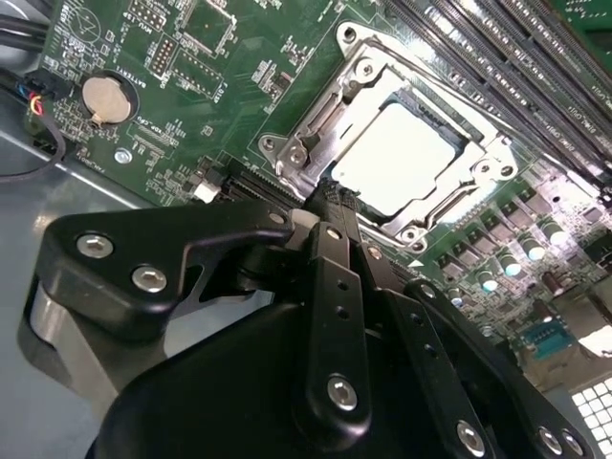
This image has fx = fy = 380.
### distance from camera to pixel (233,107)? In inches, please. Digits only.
6.4

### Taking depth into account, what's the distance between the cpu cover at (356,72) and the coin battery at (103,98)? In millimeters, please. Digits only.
104

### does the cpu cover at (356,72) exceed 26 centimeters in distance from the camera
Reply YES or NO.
NO

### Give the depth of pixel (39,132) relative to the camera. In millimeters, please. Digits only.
167

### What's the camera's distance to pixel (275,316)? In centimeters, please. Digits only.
8.2

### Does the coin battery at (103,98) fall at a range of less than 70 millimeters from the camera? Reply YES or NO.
NO

